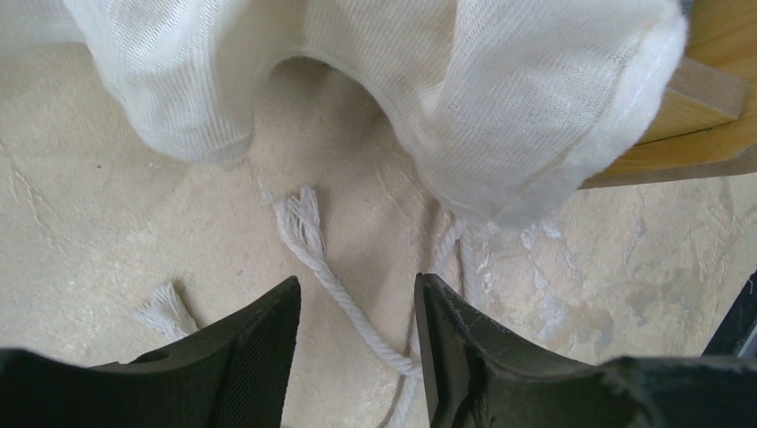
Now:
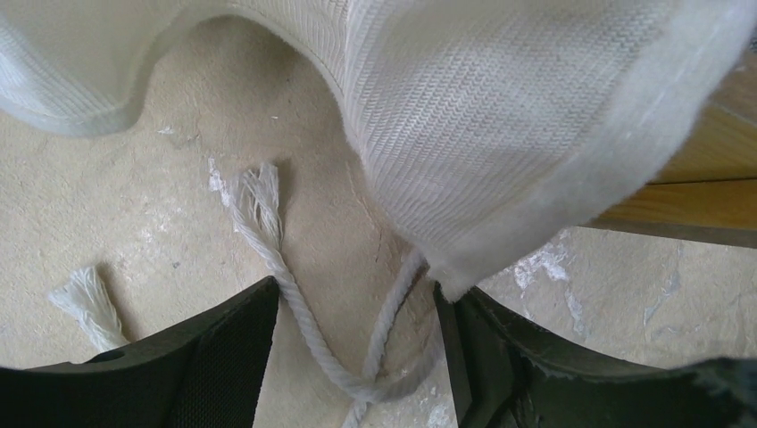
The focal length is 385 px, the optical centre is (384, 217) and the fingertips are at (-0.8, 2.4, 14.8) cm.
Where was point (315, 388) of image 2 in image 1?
[372, 364]
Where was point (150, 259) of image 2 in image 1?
[216, 270]
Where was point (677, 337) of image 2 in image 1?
[650, 271]
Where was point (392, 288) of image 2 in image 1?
[433, 262]
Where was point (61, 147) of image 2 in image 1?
[124, 183]
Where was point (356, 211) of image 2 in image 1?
[389, 205]
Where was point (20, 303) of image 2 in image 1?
[102, 328]
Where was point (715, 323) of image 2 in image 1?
[675, 255]
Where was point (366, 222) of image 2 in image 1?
[398, 213]
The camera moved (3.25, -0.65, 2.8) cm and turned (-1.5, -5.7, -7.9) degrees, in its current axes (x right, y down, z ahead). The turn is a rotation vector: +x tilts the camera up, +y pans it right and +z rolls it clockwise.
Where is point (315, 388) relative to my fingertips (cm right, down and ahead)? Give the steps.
Same point in image 1: (372, 364)
Lens distortion: small
With the camera's turn undone = (372, 364) rotated by (1.5, 5.7, 7.9) degrees = (391, 352)
Disparity in x = 391 - 315 = 76 px
Pixels from centre = 391 - 384 = 7 px
Depth = (focal length × move right - pixels from centre × move ahead) / disparity = (385 × 3.25 - 7 × 2.8) / 76 = (1251.25 - 19.6) / 76 = 1231.65 / 76 = 16.2 cm
Right of the camera = (x - centre x) × depth / focal length = (315 - 384) × 16.2 / 385 = -2.9 cm
Down from the camera = (y - centre y) × depth / focal length = (388 - 217) × 16.2 / 385 = 7.2 cm
Offset = (right, down, depth) - fingertips = (-2.9, 7.2, 16.2) - (-0.8, 2.4, 14.8) = (-2.1, 4.8, 1.4) cm
If I closed now, would that point be between the fingertips? no
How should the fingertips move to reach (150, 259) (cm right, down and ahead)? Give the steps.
Same point in image 1: (216, 270)
Lens distortion: small
With the camera's turn undone = (216, 270) rotated by (1.5, 5.7, 7.9) degrees = (255, 238)
Disparity in x = 255 - 150 = 105 px
Pixels from centre = 255 - 384 = -129 px
Depth = (focal length × move right - pixels from centre × move ahead) / disparity = (385 × 3.25 - (-129) × 2.8) / 105 = (1251.25 - (-361.2)) / 105 = 1612.45 / 105 = 15.4 cm
Right of the camera = (x - centre x) × depth / focal length = (150 - 384) × 15.4 / 385 = -9.4 cm
Down from the camera = (y - centre y) × depth / focal length = (259 - 217) × 15.4 / 385 = 1.7 cm
Offset = (right, down, depth) - fingertips = (-9.4, 1.7, 15.4) - (-0.8, 2.4, 14.8) = (-8.6, -0.7, 0.6) cm
If I closed now, would that point be between the fingertips? no
